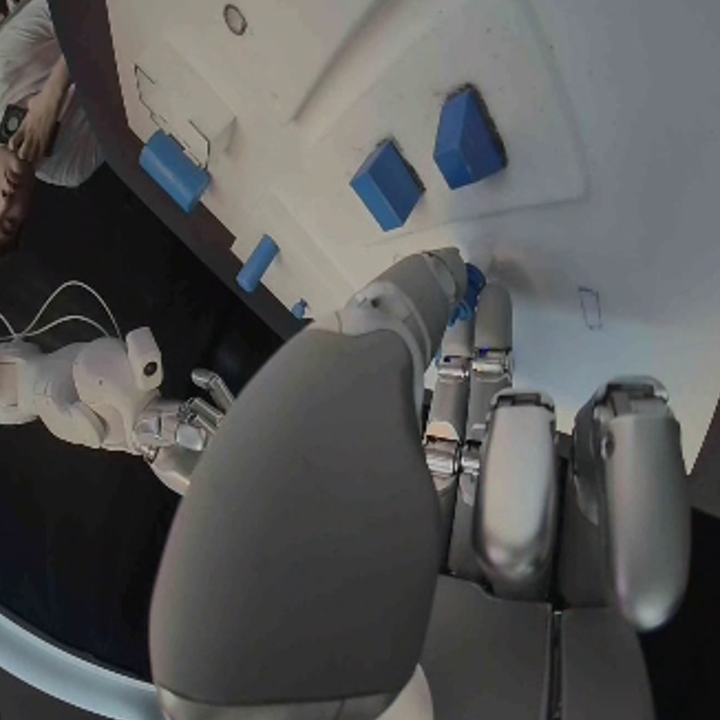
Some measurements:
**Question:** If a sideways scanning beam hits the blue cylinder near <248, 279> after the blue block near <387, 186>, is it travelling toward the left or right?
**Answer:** left

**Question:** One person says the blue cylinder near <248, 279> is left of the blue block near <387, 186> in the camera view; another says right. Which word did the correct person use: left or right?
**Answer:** left

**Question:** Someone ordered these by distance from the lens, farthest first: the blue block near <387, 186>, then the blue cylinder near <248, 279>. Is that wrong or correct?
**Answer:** wrong

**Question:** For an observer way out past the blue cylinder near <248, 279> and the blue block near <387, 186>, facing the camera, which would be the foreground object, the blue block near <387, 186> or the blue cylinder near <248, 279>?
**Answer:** the blue cylinder

